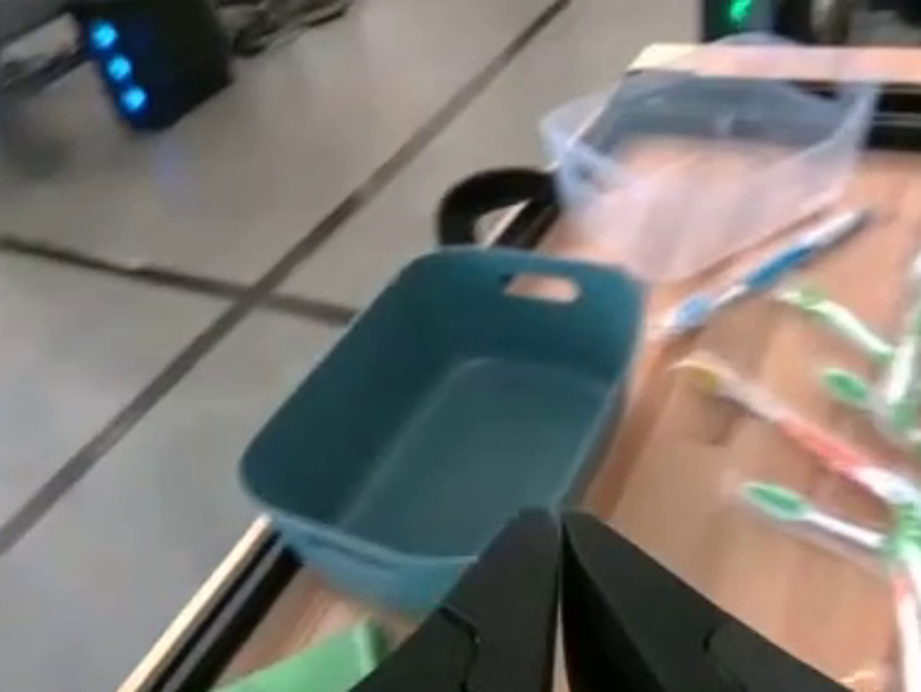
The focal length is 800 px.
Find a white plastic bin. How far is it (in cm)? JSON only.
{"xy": [702, 159], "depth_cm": 63.7}
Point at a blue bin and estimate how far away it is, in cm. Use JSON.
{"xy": [438, 431], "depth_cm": 47.3}
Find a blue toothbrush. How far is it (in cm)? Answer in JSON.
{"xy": [690, 315], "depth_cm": 50.4}
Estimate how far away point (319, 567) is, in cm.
38.7
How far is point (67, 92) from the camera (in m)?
3.720
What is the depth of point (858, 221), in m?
0.541
